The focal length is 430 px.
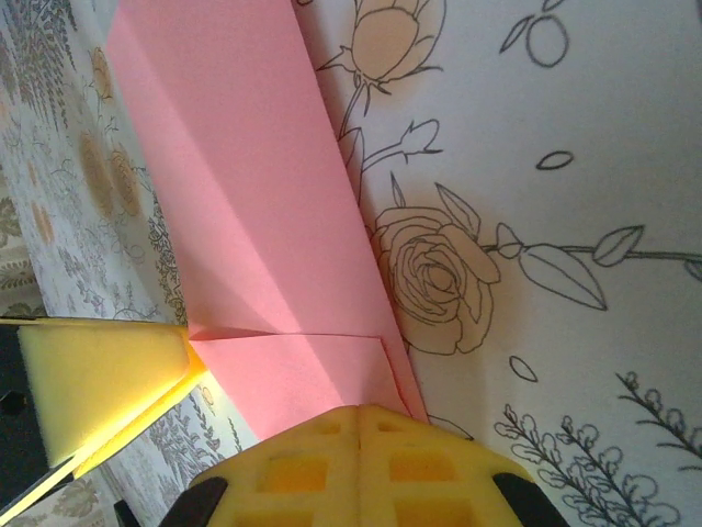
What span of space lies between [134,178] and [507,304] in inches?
5.88

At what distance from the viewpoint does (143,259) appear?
0.585 ft

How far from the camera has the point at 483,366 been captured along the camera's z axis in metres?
0.068

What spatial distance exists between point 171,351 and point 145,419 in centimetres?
3.2

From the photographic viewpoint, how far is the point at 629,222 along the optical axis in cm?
4.8

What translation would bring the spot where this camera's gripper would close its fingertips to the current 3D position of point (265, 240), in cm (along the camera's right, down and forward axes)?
(-2.2, -4.1, 0.7)

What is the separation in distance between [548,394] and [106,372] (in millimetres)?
110

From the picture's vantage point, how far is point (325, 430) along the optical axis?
0.079 m

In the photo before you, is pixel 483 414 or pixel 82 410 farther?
pixel 82 410

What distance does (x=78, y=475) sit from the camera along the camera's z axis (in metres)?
0.139

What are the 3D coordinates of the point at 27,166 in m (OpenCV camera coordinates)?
(-0.252, -0.075, 0.327)

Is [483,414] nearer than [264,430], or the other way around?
[483,414]

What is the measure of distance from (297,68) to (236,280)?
2.40 inches

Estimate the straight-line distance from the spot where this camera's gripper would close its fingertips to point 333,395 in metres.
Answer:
0.010

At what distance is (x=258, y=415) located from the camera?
0.133 metres

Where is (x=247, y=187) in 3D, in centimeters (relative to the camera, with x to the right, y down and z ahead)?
(-2.5, -1.8, 10.0)

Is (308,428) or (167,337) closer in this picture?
(308,428)

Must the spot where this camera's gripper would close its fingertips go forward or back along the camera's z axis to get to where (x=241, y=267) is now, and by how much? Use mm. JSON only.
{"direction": "forward", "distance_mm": 20}

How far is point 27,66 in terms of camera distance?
236 mm

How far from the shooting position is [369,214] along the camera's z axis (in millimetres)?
77

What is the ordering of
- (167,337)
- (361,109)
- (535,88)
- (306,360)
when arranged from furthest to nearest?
1. (167,337)
2. (306,360)
3. (361,109)
4. (535,88)

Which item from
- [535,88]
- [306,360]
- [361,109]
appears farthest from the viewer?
[306,360]

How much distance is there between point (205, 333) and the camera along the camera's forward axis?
141 millimetres

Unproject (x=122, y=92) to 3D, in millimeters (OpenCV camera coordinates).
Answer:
(-79, -58, 144)

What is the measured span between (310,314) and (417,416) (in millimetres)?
32

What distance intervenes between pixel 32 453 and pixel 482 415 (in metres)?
0.104

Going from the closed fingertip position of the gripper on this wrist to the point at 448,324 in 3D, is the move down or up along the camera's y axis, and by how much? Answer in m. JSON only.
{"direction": "up", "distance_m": 0.026}
